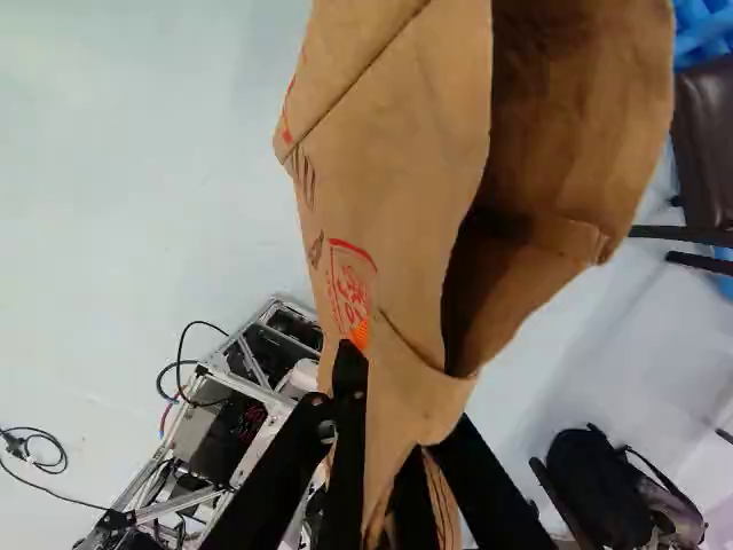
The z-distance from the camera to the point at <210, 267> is 103 cm.
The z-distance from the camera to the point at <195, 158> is 93 cm.
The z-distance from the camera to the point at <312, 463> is 12 cm.
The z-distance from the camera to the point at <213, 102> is 88 cm.
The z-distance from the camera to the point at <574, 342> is 117 cm.
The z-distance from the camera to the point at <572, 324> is 115 cm.
